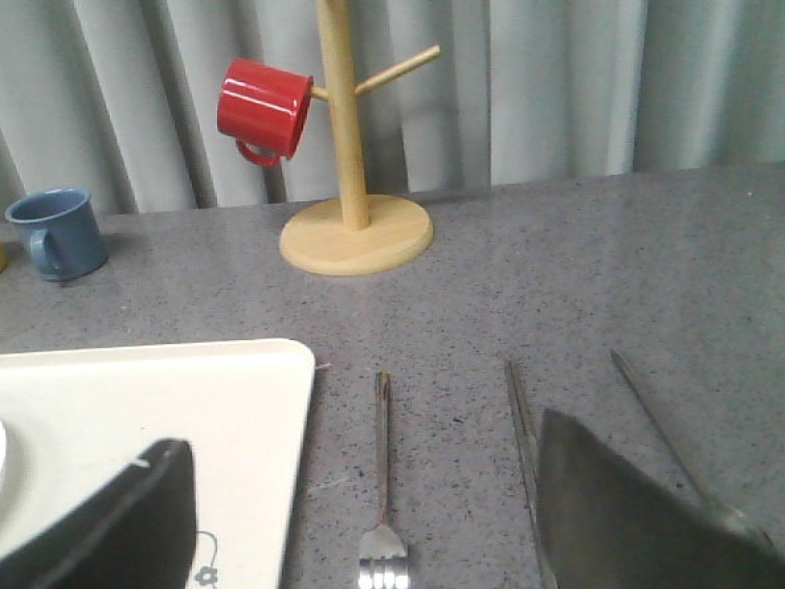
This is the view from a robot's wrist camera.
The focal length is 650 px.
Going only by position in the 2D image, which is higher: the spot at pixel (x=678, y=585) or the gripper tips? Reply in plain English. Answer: In the 2D image, the gripper tips appear higher than the spot at pixel (x=678, y=585).
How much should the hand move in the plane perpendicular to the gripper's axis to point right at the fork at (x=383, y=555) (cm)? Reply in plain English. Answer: 0.9cm right and 16.8cm down, then it's aligned.
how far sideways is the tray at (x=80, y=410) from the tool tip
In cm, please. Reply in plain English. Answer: It's 19.6cm left.
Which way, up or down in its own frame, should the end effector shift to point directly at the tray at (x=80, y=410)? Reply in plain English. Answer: It's down.
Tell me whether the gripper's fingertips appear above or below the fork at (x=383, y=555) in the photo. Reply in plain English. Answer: The gripper's fingertips appear above the fork at (x=383, y=555) in the photo.
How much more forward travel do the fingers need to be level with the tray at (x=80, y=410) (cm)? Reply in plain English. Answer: It's 29.7cm.
